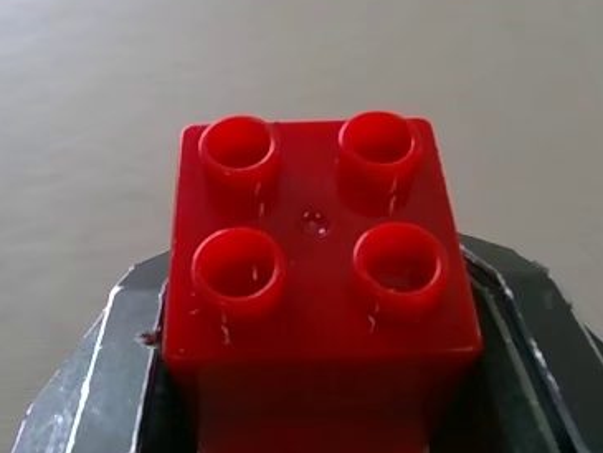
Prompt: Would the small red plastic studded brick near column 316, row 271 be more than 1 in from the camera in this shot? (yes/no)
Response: yes

